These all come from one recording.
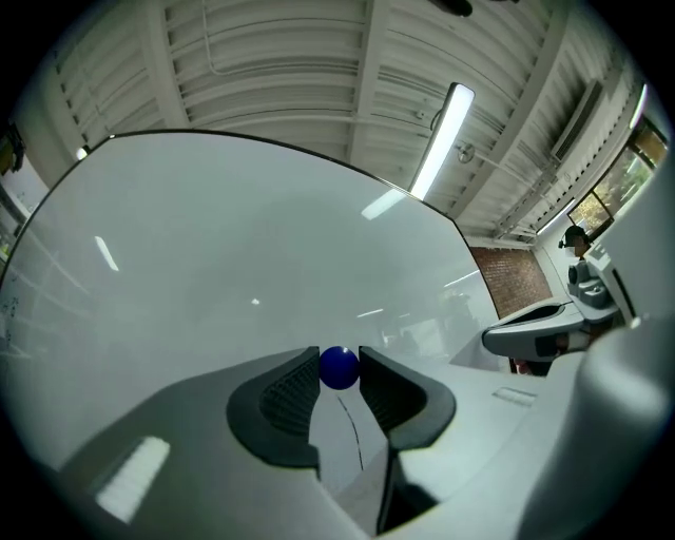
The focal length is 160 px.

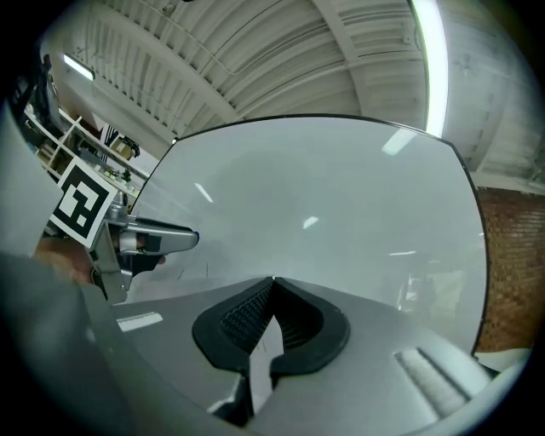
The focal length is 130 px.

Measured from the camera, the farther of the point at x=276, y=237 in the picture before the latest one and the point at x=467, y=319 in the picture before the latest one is the point at x=467, y=319 in the picture before the latest one.
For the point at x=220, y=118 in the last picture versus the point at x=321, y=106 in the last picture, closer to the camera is the point at x=321, y=106 in the last picture.
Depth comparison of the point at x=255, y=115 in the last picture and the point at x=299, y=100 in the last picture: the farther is the point at x=255, y=115 in the last picture.
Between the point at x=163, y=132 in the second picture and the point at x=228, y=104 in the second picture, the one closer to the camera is the point at x=228, y=104 in the second picture.
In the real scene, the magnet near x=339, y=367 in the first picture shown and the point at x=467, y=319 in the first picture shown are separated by 36.1 centimetres, point to point.
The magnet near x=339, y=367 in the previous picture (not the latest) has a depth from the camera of 9.3 centimetres.
